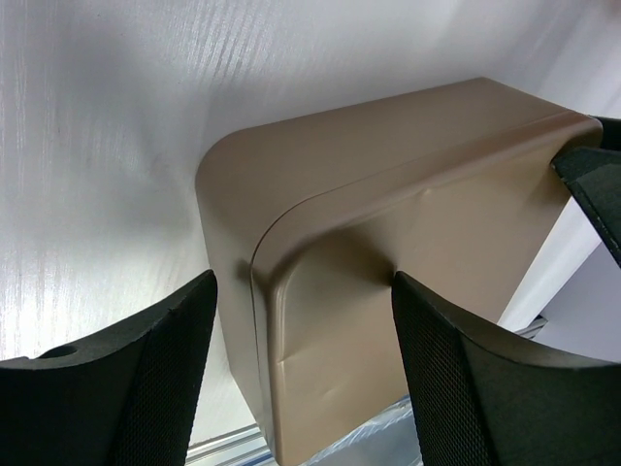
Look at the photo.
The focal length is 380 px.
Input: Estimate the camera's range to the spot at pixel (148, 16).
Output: 0.110 m, roughly.
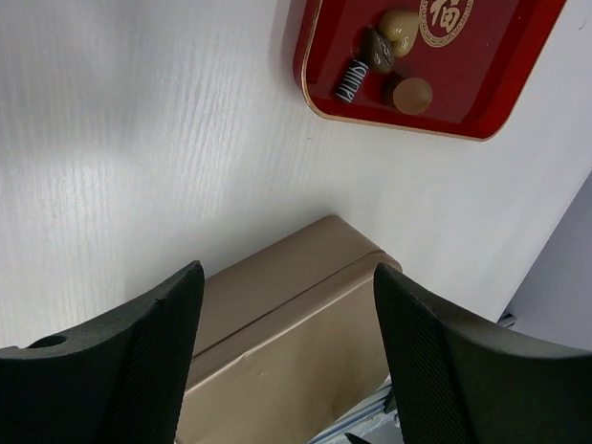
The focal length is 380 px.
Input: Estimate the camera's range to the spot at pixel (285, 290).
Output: 0.247 m, roughly.
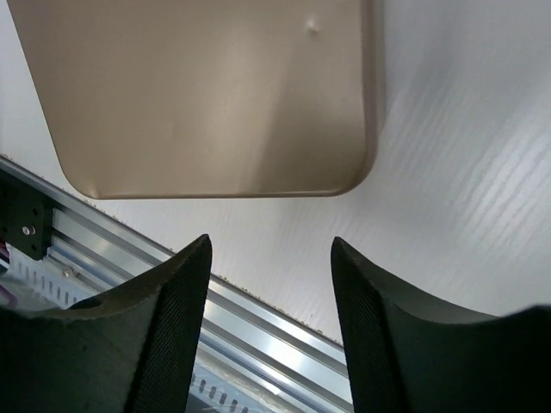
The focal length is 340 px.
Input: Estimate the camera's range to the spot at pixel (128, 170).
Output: 0.179 m, roughly.
